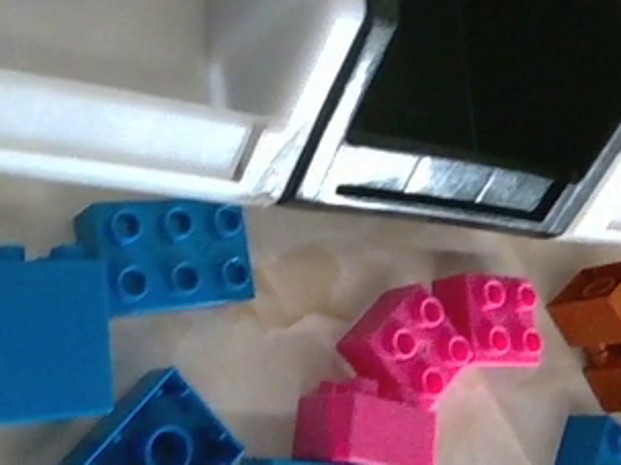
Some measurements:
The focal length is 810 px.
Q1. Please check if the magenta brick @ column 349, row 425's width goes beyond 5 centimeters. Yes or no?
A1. No

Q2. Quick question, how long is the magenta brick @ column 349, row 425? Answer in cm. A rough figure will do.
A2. 4

